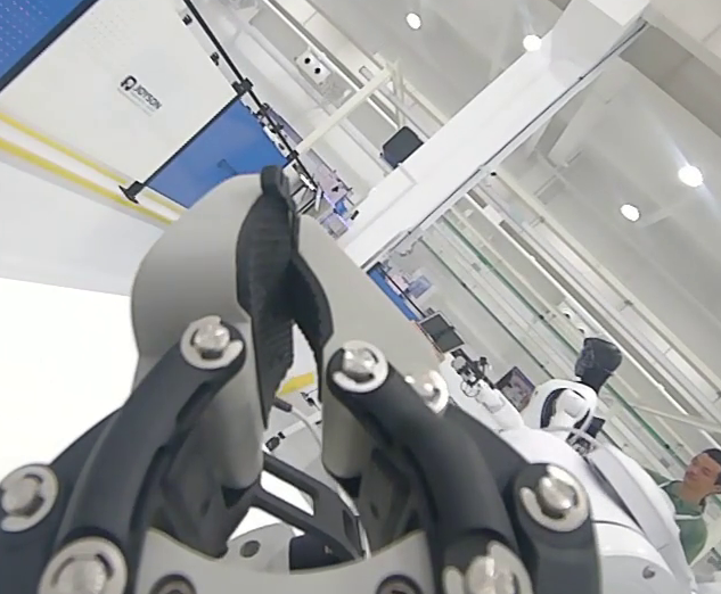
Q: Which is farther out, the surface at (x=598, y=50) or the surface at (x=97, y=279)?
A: surface at (x=598, y=50)
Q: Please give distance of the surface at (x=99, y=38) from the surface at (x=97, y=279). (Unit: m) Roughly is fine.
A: 1.2
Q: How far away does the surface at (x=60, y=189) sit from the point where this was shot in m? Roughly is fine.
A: 2.7
